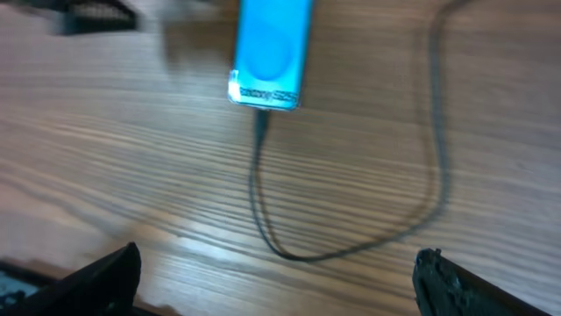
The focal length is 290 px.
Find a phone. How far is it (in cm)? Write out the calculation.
Location: (275, 20)
Endpoints: (235, 47), (305, 57)
Size in the image = sqrt((305 - 235)^2 + (57 - 47)^2) = 71 px
Actual size: about 7.1 cm
Depth = focal length * actual size / size in the image = 290 * 7.1 / 71 = 29.0 cm
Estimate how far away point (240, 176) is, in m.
0.302
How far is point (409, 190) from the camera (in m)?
0.259
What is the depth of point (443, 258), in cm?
8.2
